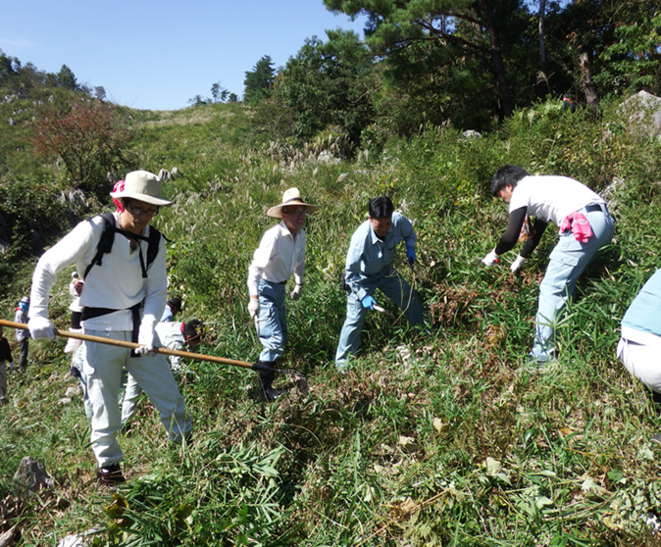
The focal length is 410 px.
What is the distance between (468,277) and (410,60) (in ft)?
22.4

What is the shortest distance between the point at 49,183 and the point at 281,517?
15.3 meters

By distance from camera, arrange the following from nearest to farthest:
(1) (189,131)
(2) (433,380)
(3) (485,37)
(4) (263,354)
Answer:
(2) (433,380), (4) (263,354), (3) (485,37), (1) (189,131)

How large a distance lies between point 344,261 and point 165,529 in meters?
3.31

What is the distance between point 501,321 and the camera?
3.66 m

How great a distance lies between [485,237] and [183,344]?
339 centimetres

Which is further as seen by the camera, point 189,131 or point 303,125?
point 189,131

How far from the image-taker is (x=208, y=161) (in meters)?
13.0

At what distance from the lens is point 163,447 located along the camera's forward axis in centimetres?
285

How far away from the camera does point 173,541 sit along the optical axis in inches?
86.3

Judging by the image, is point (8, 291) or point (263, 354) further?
point (8, 291)

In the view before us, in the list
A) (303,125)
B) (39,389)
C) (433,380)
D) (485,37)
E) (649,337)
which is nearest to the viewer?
(649,337)

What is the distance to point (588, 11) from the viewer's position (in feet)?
35.1

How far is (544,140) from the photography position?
17.6 ft

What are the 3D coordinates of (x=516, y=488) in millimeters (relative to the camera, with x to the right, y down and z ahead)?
(1057, 1224, 2319)

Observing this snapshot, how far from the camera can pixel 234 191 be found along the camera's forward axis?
8.60m

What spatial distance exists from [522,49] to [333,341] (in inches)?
319

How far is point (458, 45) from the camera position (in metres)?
8.71

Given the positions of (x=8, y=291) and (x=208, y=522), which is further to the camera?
(x=8, y=291)

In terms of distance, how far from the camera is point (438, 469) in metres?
2.45

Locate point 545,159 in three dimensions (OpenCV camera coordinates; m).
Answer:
(2.80, -1.49, 5.30)

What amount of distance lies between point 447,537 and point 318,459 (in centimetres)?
92

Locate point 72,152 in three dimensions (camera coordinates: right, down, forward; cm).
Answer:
(-929, -436, 1462)
